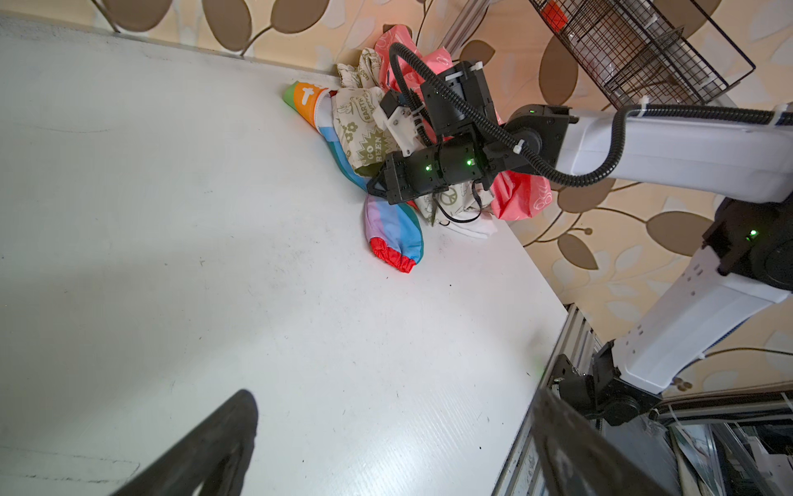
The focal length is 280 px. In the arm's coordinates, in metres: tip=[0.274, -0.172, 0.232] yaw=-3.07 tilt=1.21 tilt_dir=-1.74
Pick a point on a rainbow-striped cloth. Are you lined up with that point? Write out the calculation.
Rainbow-striped cloth: at (395, 238)
Where the gripper would land, going straight down: (257, 455)
Gap right in the image: about 0.126 m
Gap up in the image: about 0.267 m
Image right, in the arm's axes = (cos(yaw), sin(yaw)) = (cos(-3.07), sin(-3.07)) = (-0.997, -0.072)
Image up, in the arm's axes = (-sin(yaw), cos(yaw)) = (0.072, -0.997)
Move = gap right * image right + gap up * image up = 0.126 * (-0.997, -0.072) + 0.267 * (0.072, -0.997) = (-0.106, -0.275) m
Goal = tip + move = (0.274, -0.172) + (-0.106, -0.275) = (0.168, -0.447) m
Length of the move = sqrt((-0.106)^2 + (-0.275)^2) = 0.295 m
Lined up (within 0.02 m)? 0.295 >= 0.02, so no
